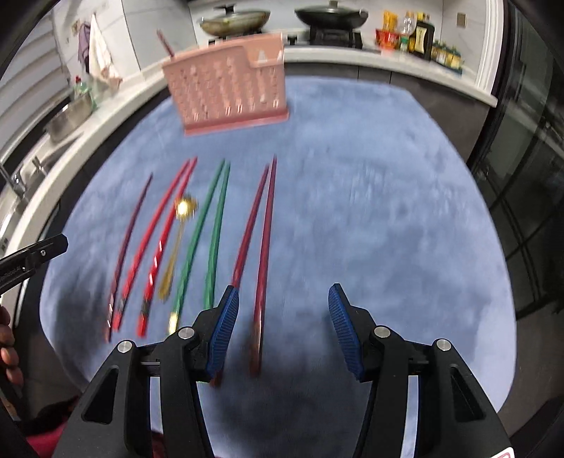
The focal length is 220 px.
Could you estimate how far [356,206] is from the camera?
0.704ft

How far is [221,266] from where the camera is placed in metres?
0.192

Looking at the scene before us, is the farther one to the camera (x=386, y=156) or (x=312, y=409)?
(x=386, y=156)

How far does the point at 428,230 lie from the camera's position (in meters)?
0.191

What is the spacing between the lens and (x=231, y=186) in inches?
9.65

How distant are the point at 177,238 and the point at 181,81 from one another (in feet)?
0.789

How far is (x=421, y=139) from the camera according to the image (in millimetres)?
280

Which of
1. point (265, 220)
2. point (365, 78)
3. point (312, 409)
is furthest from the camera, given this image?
point (365, 78)

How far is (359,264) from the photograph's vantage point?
18.1 centimetres

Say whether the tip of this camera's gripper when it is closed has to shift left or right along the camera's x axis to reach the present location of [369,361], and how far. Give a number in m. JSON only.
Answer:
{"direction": "right", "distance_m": 0.030}

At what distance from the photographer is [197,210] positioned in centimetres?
23.1

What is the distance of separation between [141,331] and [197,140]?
29.3 cm

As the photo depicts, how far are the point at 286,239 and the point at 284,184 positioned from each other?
71 millimetres

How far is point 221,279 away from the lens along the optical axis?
0.185 metres

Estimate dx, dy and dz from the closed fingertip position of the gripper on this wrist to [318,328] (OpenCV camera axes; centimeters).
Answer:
(2.6, 3.4, 2.7)

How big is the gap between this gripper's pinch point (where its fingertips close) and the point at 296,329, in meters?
0.046

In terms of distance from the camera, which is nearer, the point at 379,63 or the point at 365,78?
the point at 379,63

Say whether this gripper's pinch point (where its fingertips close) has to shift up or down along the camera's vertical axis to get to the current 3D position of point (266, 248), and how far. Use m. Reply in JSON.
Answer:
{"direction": "up", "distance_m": 0.026}

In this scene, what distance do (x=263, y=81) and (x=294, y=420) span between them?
1.273ft

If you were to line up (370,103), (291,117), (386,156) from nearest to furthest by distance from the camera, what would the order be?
(386,156) < (291,117) < (370,103)

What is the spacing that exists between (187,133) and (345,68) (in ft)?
1.903

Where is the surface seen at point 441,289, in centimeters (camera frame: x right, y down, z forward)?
(14.4, 4.8, 15.8)

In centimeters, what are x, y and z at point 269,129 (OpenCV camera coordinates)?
(-2.2, -16.5, 30.7)

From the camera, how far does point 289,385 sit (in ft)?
0.441

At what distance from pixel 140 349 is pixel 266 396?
4.20 inches

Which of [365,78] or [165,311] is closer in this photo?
[165,311]

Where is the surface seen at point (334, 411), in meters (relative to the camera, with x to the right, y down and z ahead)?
(0.037, 0.127, 0.119)
